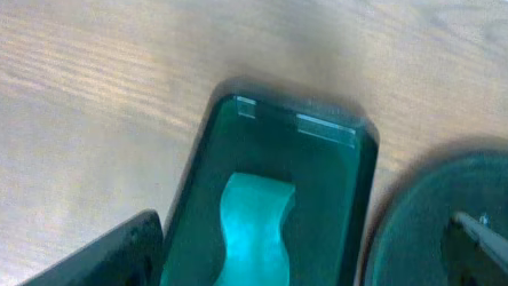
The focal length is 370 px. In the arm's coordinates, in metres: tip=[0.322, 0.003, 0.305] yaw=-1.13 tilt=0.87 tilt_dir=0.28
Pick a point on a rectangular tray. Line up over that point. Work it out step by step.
Rectangular tray: at (301, 278)
Where the gripper would land: (244, 250)
Gap right in the image: about 0.061 m
Gap up in the image: about -0.025 m
Image right, in the arm's axes = (cos(yaw), sin(yaw)) = (cos(-1.13), sin(-1.13)) = (0.427, -0.904)
Image up, in the arm's axes = (-sin(yaw), cos(yaw)) = (0.904, 0.427)
Move = gap right * image right + gap up * image up = 0.061 * (0.427, -0.904) + (-0.025) * (0.904, 0.427) = (0.003, -0.066) m
New position = tip + move = (0.322, 0.003) + (0.003, -0.066) = (0.325, -0.063) m
Length of the move = sqrt(0.003^2 + (-0.066)^2) = 0.066 m
Lined up to begin with (within 0.02 m)? 0.066 >= 0.02, so no
